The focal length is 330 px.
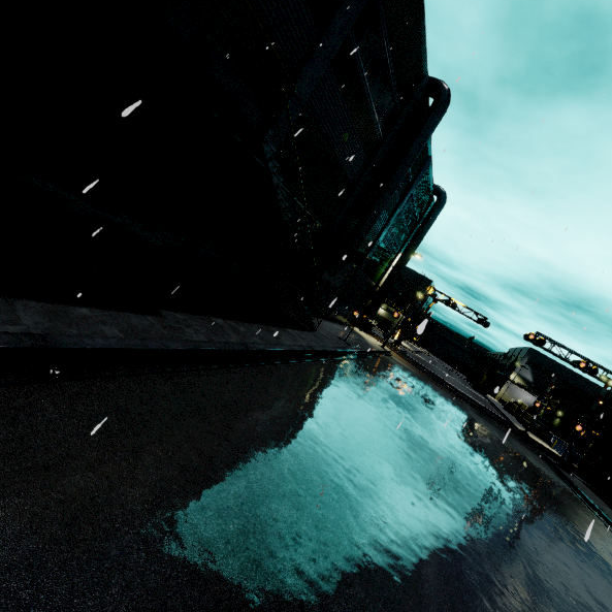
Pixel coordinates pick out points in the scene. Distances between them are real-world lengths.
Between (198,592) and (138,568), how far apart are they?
59 cm

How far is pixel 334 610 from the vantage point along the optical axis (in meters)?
3.70

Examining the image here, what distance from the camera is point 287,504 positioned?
481cm

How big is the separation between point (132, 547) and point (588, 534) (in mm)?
4082

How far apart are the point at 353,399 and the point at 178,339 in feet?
21.8

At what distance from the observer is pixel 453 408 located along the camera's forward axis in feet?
79.1

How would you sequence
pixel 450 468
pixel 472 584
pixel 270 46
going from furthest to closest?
pixel 450 468
pixel 270 46
pixel 472 584

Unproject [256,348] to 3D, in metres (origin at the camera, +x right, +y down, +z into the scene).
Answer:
(-1.40, 1.20, 9.49)

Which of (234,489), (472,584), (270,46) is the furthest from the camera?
(270,46)

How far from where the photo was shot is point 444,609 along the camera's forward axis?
467 cm

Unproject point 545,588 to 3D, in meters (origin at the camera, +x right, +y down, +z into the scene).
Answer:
(5.00, 5.89, 6.91)

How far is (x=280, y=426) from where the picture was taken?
6.76 meters

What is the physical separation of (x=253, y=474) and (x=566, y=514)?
16174 millimetres

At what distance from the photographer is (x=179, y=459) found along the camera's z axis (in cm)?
441

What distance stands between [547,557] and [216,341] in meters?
10.1

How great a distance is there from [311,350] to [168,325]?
687 centimetres

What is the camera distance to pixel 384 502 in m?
6.40

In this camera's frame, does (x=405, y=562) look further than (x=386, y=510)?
No

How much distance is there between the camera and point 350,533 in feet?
16.4

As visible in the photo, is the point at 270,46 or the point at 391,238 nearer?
the point at 270,46

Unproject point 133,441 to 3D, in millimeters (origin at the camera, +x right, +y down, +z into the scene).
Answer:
(-2165, 1701, 4262)

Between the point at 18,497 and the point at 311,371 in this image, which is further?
the point at 311,371

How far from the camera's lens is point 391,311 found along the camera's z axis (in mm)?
66688
